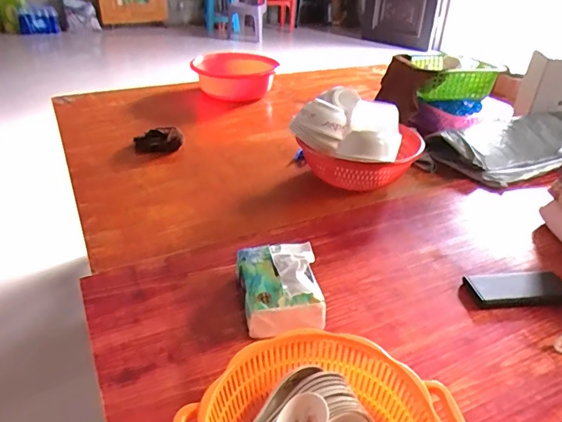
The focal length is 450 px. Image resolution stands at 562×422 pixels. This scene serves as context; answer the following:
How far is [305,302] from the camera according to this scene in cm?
58.9

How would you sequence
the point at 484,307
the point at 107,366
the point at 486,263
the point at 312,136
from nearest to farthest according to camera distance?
the point at 107,366, the point at 484,307, the point at 486,263, the point at 312,136

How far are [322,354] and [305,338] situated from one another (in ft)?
0.099

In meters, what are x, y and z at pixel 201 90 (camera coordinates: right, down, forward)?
(-0.257, -0.389, 1.470)

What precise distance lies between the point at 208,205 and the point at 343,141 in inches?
11.35

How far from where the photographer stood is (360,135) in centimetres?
81.0

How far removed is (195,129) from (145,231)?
495 millimetres

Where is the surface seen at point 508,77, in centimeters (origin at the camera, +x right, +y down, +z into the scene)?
(79.5, -46.7, 158.7)

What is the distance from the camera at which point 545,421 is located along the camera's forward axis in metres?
0.508

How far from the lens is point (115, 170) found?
3.274ft

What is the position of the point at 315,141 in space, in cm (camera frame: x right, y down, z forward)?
(6.8, -13.8, 90.5)

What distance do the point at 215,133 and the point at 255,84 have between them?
325 millimetres

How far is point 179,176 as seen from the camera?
0.994 metres

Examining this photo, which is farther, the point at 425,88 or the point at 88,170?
the point at 425,88

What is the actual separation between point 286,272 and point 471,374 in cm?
26.5

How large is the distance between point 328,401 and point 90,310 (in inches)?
14.38

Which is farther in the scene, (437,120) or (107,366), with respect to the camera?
(437,120)

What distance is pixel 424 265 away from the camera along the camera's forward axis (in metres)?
0.742

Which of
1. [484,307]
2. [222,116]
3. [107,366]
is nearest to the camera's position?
[107,366]

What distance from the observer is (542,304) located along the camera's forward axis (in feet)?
2.156

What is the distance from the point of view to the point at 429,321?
24.96 inches

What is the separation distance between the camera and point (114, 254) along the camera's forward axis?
74.8cm

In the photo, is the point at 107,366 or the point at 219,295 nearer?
the point at 107,366
